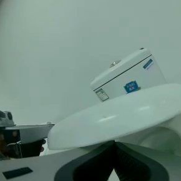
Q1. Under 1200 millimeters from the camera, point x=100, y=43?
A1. Yes.

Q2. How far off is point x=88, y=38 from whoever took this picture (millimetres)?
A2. 761

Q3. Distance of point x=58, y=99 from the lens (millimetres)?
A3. 1143

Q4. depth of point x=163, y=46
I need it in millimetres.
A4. 572

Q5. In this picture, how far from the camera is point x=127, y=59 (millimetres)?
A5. 396

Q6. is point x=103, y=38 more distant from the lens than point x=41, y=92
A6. No.

